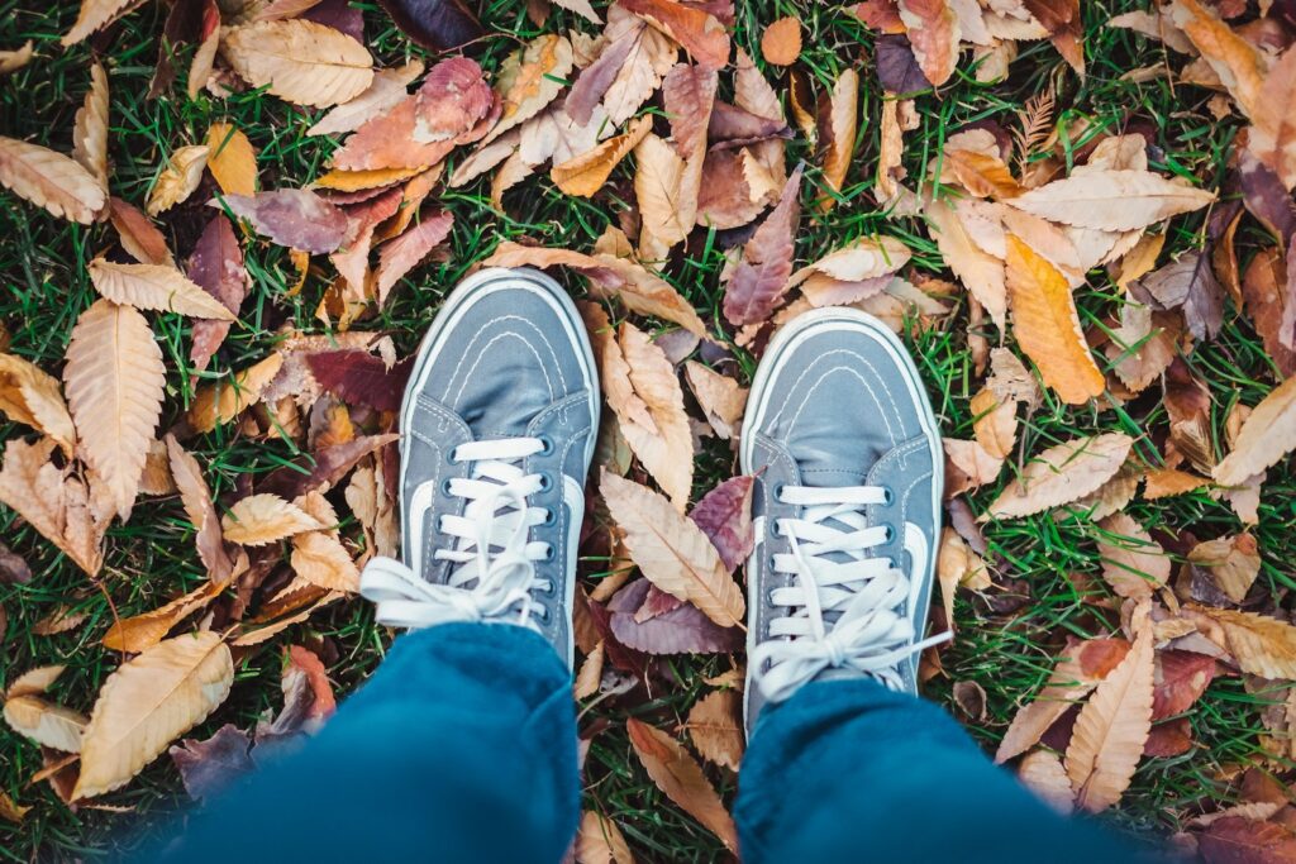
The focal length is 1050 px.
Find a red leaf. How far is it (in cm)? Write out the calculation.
Location: (765, 262)
Edge pixels: (739, 325), (800, 166)
Apparent span = √((800 - 739)² + (325 - 166)²) = 170 px
Actual span ≈ 9.2 cm
Distance from the camera = focal length × actual span / apparent span = 1050 × 9.2 / 170 = 56.8 cm
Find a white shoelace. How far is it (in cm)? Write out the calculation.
Location: (835, 595)
Edge pixels: (830, 667), (842, 488)
Apparent span = √((842 - 830)² + (667 - 488)²) = 179 px
Actual span ≈ 9.8 cm
Distance from the camera = focal length × actual span / apparent span = 1050 × 9.8 / 179 = 57.5 cm
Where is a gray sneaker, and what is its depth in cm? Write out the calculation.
Location: (838, 506)
Edge pixels: (833, 678), (846, 309)
Apparent span = √((846 - 833)² + (678 - 309)²) = 369 px
Actual span ≈ 20.8 cm
Distance from the camera = focal length × actual span / apparent span = 1050 × 20.8 / 369 = 59.2 cm
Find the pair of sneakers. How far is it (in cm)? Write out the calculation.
Location: (542, 456)
Edge pixels: (401, 445), (935, 524)
Apparent span = √((935 - 401)² + (524 - 445)²) = 540 px
Actual span ≈ 30.3 cm
Distance from the camera = focal length × actual span / apparent span = 1050 × 30.3 / 540 = 58.9 cm
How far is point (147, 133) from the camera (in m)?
0.556
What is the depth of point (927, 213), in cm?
56.7
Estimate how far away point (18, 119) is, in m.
0.547
